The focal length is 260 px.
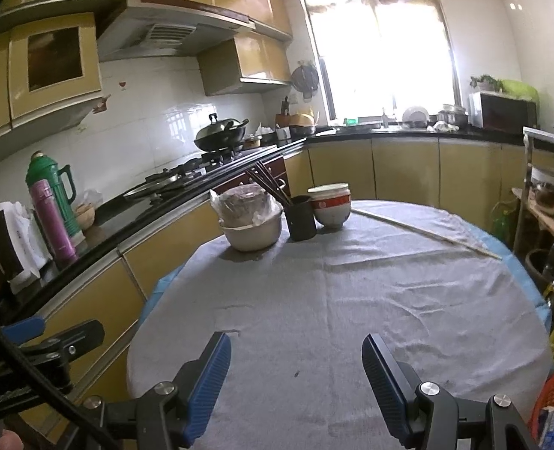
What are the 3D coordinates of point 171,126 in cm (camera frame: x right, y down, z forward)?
(-63.5, -61.0, 142.9)

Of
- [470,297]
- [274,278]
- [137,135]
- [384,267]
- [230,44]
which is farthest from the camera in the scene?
[230,44]

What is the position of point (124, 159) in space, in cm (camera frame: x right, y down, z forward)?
(-77.8, -36.7, 117.0)

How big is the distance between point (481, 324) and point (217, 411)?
0.42 meters

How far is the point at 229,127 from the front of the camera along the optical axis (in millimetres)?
1342

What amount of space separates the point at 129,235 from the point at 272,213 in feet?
1.34

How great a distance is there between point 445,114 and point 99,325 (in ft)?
6.82

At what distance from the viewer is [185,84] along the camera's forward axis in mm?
1493

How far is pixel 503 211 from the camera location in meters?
1.21

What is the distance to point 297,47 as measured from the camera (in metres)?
1.93

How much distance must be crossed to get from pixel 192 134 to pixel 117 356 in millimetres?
1391

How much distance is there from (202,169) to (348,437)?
4.259 ft

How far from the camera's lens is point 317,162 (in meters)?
1.74

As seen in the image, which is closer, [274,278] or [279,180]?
[274,278]

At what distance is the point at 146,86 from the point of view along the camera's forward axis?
48.54 inches

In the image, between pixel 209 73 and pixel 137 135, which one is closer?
pixel 137 135

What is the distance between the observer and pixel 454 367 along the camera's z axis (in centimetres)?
25.2

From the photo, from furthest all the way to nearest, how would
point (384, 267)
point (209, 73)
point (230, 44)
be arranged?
point (209, 73) > point (230, 44) > point (384, 267)

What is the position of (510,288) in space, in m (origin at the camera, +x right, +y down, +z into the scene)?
(0.420, 0.094, 0.324)

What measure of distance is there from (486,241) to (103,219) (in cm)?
136.4

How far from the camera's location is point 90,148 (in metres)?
0.99

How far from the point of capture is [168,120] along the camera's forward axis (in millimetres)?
1408

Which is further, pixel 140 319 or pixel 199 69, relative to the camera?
pixel 199 69
